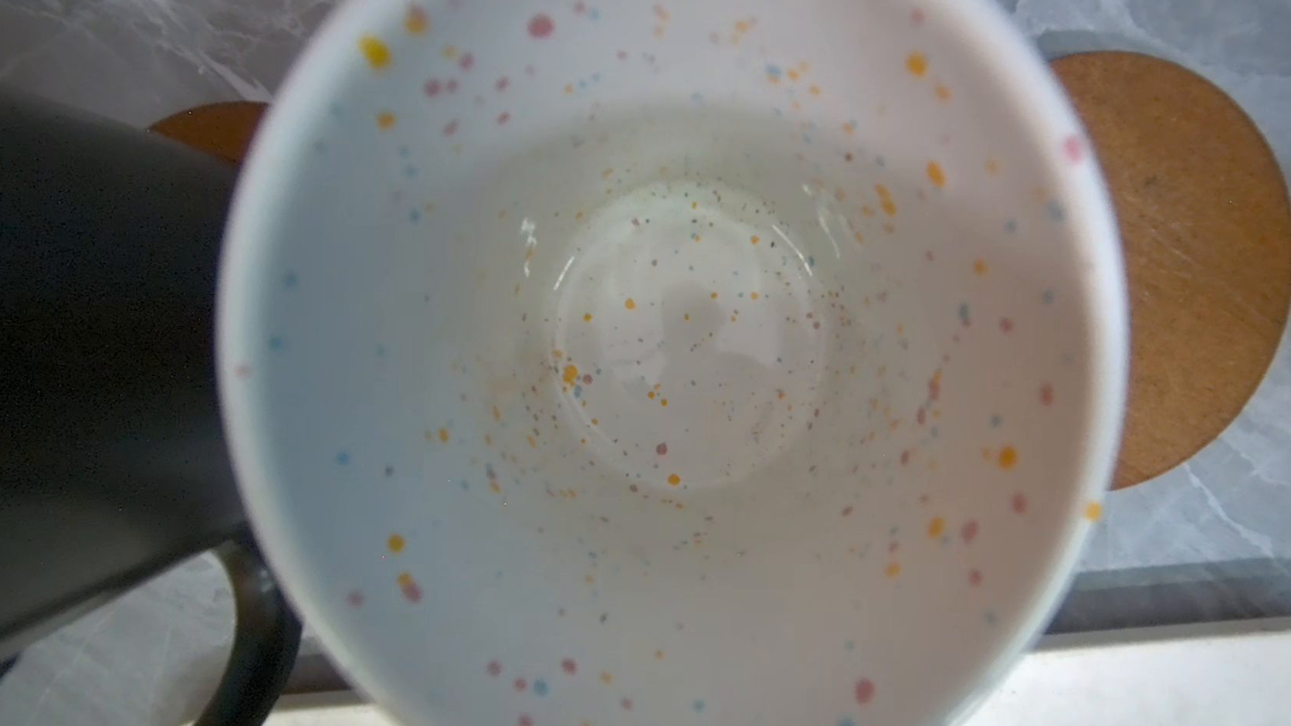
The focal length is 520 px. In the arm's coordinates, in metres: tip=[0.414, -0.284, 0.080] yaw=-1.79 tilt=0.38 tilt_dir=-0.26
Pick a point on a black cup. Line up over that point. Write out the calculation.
Black cup: pixel (99, 362)
Going straight down, the gripper lands at: (693, 537)
Gap right in the image ≈ -0.075 m
Gap up in the image ≈ 0.055 m
Image right, in the arm's axes = (cos(yaw), sin(yaw)) = (cos(-1.79), sin(-1.79)) = (-0.217, -0.976)
Image up, in the arm's axes = (-sin(yaw), cos(yaw)) = (0.976, -0.217)
Move = gap right · image right + gap up · image up = -0.075 · (-0.217, -0.976) + 0.055 · (0.976, -0.217) = (0.070, 0.061) m
New position = tip + move = (0.414, -0.284) + (0.070, 0.061) = (0.484, -0.223) m
Distance to move = √(0.070² + 0.061²) = 0.093 m
Lined up before moving (within 0.02 m)? 0.093 ≥ 0.02, so no
